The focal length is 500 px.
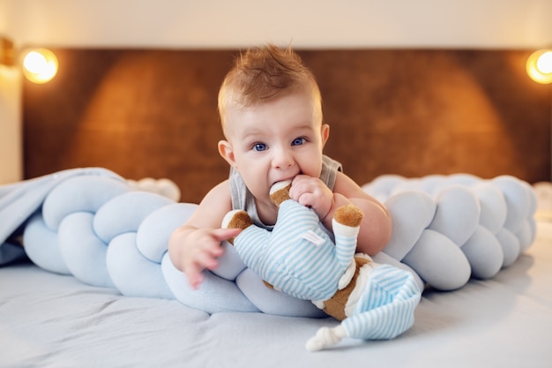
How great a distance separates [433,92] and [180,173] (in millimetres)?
1440

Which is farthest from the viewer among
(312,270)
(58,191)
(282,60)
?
(58,191)

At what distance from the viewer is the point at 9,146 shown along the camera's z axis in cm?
266

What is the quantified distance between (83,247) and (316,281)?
0.55 m

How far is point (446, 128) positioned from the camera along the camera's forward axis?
274cm

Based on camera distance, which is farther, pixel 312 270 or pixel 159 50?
pixel 159 50

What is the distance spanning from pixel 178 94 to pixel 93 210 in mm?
1681

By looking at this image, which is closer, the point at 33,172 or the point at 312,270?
the point at 312,270

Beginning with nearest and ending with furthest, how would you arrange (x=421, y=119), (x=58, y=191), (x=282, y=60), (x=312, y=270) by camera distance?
(x=312, y=270), (x=282, y=60), (x=58, y=191), (x=421, y=119)

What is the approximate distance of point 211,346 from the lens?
2.25 ft

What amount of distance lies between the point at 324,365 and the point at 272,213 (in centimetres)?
39

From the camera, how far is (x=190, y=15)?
110 inches

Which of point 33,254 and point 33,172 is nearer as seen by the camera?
point 33,254

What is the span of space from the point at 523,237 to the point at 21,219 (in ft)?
4.04

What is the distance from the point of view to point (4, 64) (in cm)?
254

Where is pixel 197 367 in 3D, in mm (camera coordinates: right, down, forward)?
(-95, 223, 614)

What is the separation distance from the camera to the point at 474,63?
8.98ft

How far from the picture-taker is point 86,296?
948 mm

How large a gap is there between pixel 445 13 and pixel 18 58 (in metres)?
2.36

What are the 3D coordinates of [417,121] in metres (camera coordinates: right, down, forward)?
(0.77, -0.34, 2.73)

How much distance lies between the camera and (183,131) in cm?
273

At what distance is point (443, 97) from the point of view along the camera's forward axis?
108 inches

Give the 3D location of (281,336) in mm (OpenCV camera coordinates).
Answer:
(8, 221, 731)
